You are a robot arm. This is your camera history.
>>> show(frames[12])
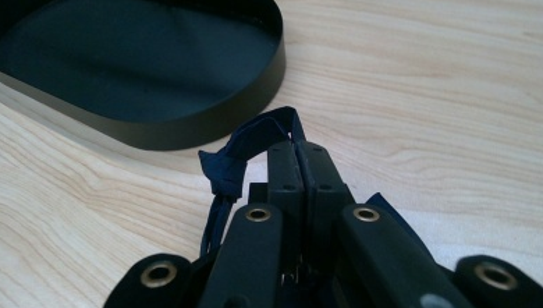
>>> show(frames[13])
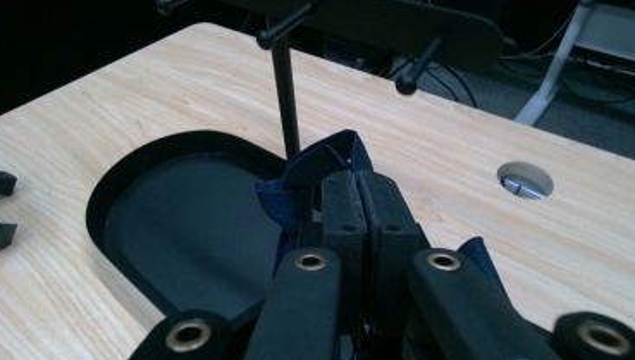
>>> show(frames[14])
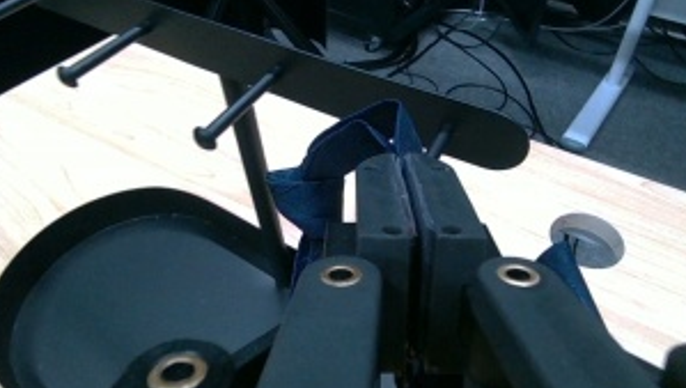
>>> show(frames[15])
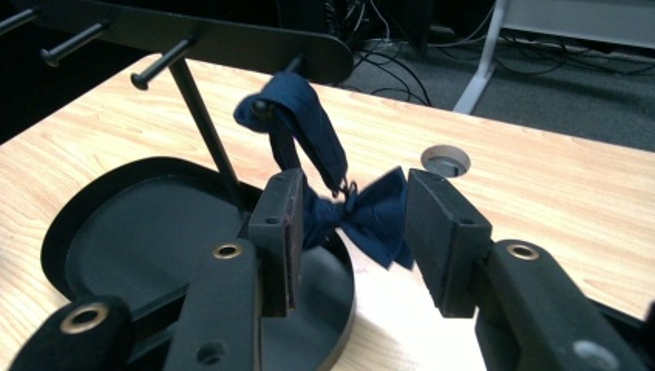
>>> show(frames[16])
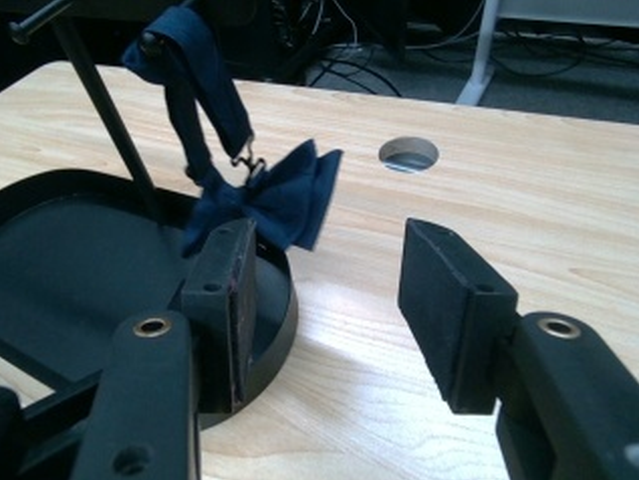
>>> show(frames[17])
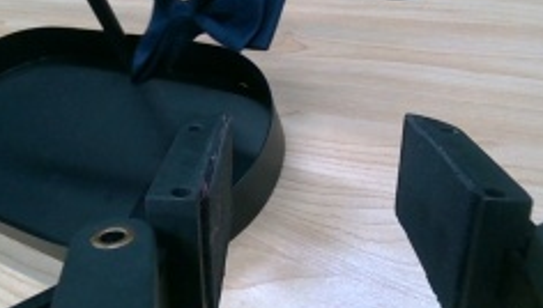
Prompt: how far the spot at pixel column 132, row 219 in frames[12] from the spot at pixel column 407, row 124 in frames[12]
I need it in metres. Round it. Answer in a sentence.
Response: From the spot at pixel column 132, row 219 in frames[12] to the spot at pixel column 407, row 124 in frames[12] it is 0.17 meters.

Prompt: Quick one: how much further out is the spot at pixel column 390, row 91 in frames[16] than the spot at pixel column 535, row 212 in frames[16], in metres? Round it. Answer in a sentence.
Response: The spot at pixel column 390, row 91 in frames[16] sits deeper in the scene than the spot at pixel column 535, row 212 in frames[16], by 1.33 meters.

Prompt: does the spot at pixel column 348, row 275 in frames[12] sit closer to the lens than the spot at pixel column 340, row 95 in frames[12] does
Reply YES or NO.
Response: YES.

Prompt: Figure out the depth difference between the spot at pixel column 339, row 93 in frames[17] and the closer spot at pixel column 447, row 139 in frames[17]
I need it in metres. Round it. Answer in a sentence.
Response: Relative to the spot at pixel column 447, row 139 in frames[17], the spot at pixel column 339, row 93 in frames[17] is further back by 0.22 meters.

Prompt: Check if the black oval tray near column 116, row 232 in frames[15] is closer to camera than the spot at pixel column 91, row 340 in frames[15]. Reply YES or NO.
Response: NO.

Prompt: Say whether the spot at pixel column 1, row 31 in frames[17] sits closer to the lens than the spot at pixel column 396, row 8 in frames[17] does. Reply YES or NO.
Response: NO.

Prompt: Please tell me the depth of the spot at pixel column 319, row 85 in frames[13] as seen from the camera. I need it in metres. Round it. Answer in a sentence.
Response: The range from the camera to the spot at pixel column 319, row 85 in frames[13] is 0.48 meters.

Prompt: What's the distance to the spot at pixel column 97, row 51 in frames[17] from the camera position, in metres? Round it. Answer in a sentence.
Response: The spot at pixel column 97, row 51 in frames[17] has a depth from the camera of 0.38 meters.

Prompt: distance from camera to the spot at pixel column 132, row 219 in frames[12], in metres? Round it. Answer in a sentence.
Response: The spot at pixel column 132, row 219 in frames[12] has a depth from the camera of 0.17 meters.

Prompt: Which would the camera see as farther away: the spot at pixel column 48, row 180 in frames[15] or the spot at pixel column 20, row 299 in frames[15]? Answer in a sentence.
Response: Of the spot at pixel column 48, row 180 in frames[15] and the spot at pixel column 20, row 299 in frames[15], the one with the larger depth is the spot at pixel column 48, row 180 in frames[15].

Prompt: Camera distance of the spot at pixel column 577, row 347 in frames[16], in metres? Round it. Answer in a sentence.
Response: The spot at pixel column 577, row 347 in frames[16] has a depth from the camera of 0.07 meters.

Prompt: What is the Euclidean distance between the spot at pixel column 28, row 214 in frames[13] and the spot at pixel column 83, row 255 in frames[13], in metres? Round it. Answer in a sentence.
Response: The distance from the spot at pixel column 28, row 214 in frames[13] to the spot at pixel column 83, row 255 in frames[13] is 0.09 meters.

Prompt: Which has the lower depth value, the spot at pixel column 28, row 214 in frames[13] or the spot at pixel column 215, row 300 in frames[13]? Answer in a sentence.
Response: Of the spot at pixel column 28, row 214 in frames[13] and the spot at pixel column 215, row 300 in frames[13], the lower depth value goes to the spot at pixel column 215, row 300 in frames[13].

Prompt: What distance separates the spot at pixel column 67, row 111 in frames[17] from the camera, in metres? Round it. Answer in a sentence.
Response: The spot at pixel column 67, row 111 in frames[17] appears at a camera distance of 0.36 meters.

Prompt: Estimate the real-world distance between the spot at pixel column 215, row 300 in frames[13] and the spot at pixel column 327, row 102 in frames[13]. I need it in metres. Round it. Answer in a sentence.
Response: The direct distance between the spot at pixel column 215, row 300 in frames[13] and the spot at pixel column 327, row 102 in frames[13] works out to 0.27 meters.

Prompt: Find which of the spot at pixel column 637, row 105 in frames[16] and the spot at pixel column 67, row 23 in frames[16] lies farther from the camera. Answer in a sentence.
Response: When the spot at pixel column 637, row 105 in frames[16] and the spot at pixel column 67, row 23 in frames[16] are compared by camera distance, the farther is the spot at pixel column 637, row 105 in frames[16].

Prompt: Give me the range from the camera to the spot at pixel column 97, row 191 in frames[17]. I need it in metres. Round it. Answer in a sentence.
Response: The spot at pixel column 97, row 191 in frames[17] lies at roughly 0.30 meters from the camera.

